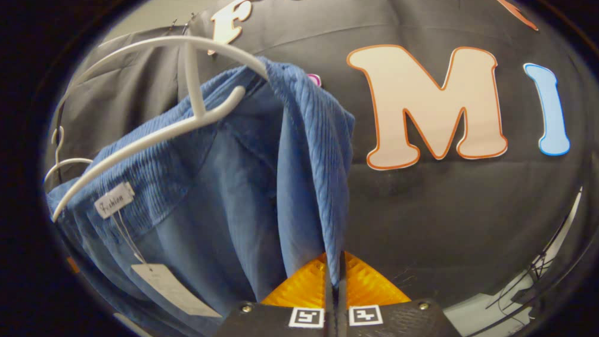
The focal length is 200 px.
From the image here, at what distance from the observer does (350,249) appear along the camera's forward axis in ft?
1.521

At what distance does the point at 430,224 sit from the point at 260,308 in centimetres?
44.4

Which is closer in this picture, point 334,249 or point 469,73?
point 334,249

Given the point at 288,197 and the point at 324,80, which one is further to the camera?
the point at 324,80

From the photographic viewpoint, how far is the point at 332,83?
37.2 centimetres

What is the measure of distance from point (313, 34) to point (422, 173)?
0.456 m

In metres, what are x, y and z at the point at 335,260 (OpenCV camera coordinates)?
(0.020, 0.064, 0.103)

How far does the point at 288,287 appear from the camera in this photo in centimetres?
8.6

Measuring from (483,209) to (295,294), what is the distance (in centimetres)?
47.5

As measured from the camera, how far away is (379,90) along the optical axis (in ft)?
1.071

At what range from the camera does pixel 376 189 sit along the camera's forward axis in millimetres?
394

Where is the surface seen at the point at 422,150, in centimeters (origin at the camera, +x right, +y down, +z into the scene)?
(24.7, -4.6, 32.5)

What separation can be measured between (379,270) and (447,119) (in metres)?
0.489

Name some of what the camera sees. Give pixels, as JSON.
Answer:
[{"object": "hanger", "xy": [202, 116]}, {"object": "paper tag", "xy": [173, 289]}, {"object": "garment", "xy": [236, 197]}]

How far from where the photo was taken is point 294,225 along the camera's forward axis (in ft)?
0.390

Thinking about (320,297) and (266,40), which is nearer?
(320,297)

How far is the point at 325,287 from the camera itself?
84 mm

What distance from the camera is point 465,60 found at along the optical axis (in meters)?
0.217
